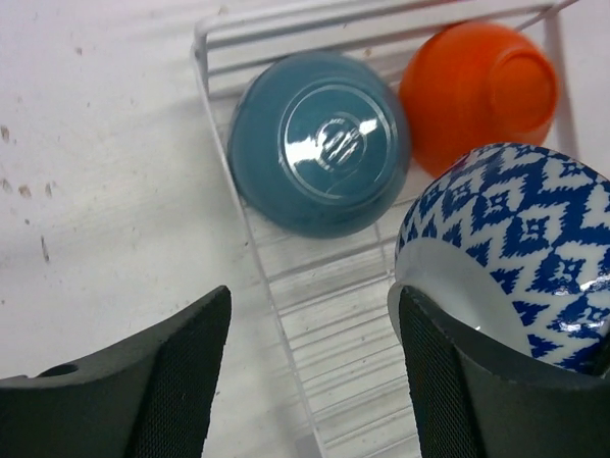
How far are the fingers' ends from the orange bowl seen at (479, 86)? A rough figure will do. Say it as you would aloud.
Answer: seven inches
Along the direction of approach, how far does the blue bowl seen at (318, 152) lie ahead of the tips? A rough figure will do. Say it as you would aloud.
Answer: four inches
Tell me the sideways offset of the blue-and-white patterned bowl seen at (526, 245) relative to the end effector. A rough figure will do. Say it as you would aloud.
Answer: right by three inches
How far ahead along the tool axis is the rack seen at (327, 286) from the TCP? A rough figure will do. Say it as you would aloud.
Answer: four inches
